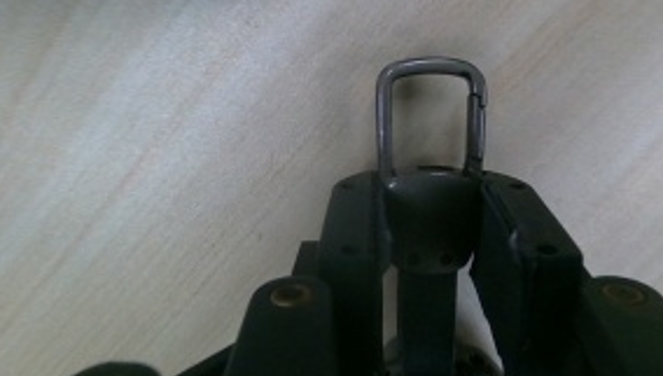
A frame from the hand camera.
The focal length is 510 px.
Query: camera to the spot at pixel [559, 47] distance pls
No need to be exact.
Result: Roughly 107 millimeters
Query: Work out how far the spot at pixel [374, 363] is from the camera's viewpoint. No need to be exact.
Result: Roughly 76 millimeters
Query: For the spot at pixel [444, 367] and the spot at pixel [337, 148], whose distance to the camera is larger?
Result: The spot at pixel [337, 148]
Query: Tell me how far it is between the spot at pixel [59, 351] and the spot at pixel [444, 367]. No need to be exact.
Result: Roughly 92 millimeters
Query: What's the depth to the spot at pixel [3, 307]? No need to be exact.
Result: Roughly 124 millimeters
